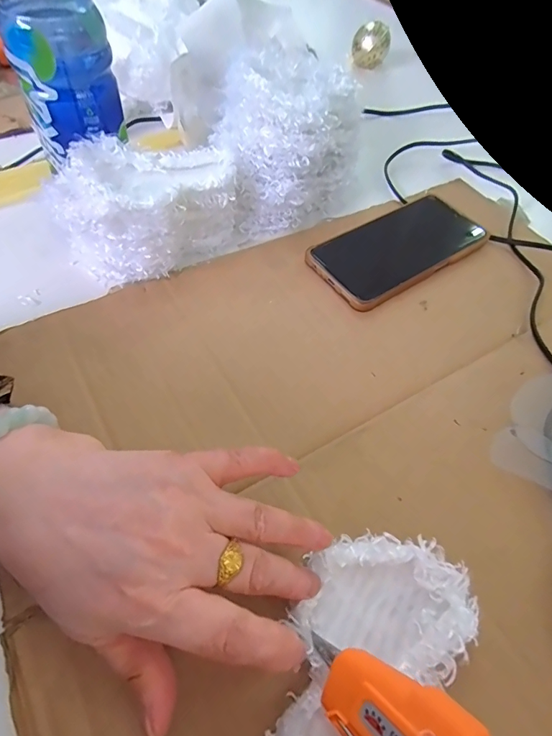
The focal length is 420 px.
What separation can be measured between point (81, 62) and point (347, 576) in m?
0.383

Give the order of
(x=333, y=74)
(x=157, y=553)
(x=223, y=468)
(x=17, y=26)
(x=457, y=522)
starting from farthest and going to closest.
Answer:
(x=333, y=74), (x=17, y=26), (x=457, y=522), (x=223, y=468), (x=157, y=553)

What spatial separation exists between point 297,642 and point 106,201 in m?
0.295

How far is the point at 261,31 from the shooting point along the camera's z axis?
42.3cm

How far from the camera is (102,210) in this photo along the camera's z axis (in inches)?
12.03

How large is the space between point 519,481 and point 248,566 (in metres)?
0.182

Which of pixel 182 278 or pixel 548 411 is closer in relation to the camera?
pixel 548 411

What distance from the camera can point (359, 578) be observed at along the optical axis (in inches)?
8.89

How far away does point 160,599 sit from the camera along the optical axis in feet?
0.543

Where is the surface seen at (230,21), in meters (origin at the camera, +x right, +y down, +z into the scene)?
(-0.043, -0.326, 0.395)

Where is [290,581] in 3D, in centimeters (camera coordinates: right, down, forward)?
(0.7, 10.1, 19.9)

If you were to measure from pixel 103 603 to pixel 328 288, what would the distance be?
26.9cm

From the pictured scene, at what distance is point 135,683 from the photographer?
17.5 centimetres

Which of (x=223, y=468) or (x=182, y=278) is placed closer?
(x=223, y=468)

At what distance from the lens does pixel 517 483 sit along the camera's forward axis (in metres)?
0.261

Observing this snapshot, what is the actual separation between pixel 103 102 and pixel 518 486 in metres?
0.405

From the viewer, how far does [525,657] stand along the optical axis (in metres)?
0.214

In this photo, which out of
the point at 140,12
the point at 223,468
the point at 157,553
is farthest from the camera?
the point at 140,12

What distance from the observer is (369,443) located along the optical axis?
0.279 meters

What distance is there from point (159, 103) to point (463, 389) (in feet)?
1.551

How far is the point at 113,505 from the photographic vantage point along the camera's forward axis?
181 millimetres

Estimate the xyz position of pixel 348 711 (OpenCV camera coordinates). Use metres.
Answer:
(0.029, 0.137, 0.167)

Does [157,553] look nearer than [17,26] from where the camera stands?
Yes
